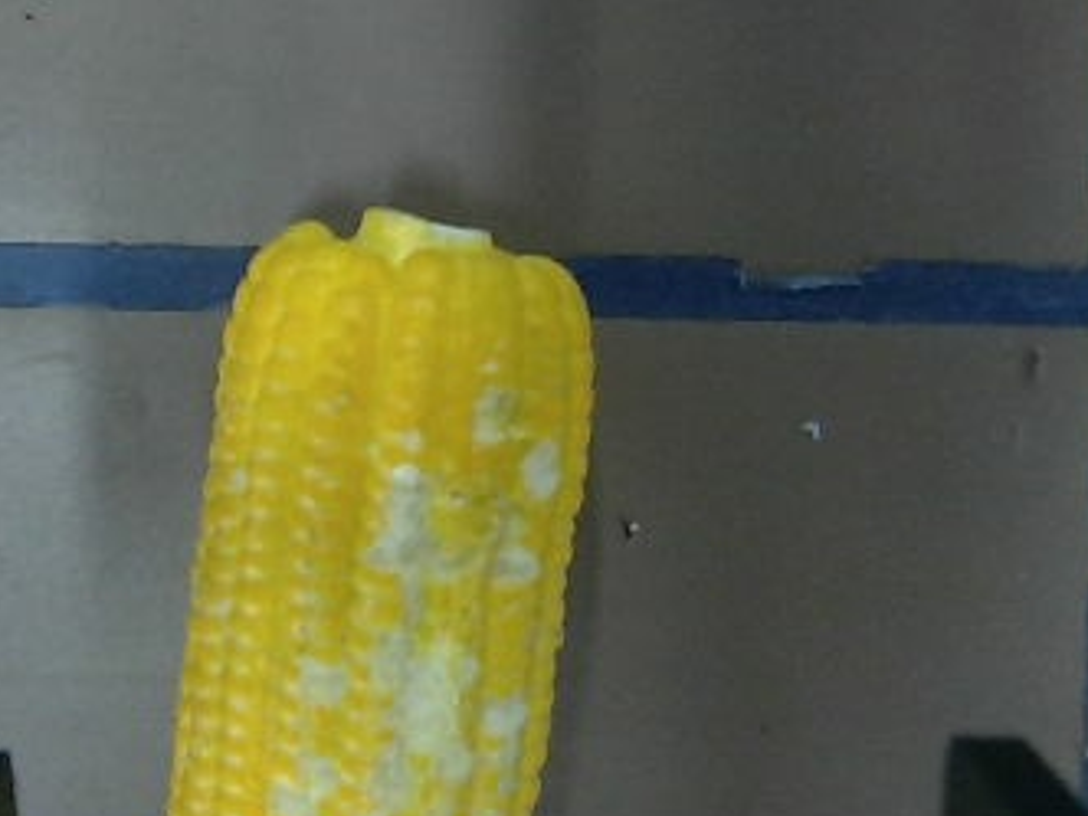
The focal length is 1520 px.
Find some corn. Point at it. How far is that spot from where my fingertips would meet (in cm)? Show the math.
Where the fingertips would meet: pixel (467, 782), depth ≈ 16.0 cm
Corn: pixel (411, 371), depth ≈ 17.9 cm
Forward = object depth - fingertip depth = 17.9 - 16.0 = 1.9 cm
Right of the fingertips ≈ -0.5 cm
Down from the fingertips ≈ -4.2 cm
Straight-line distance = √(forward² + right² + down²) = √(1.9² + (-0.5)² + (-4.2)²) = 4.6 cm
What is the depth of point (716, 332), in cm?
22.3
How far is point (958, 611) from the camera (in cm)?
22.7
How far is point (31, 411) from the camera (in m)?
0.219
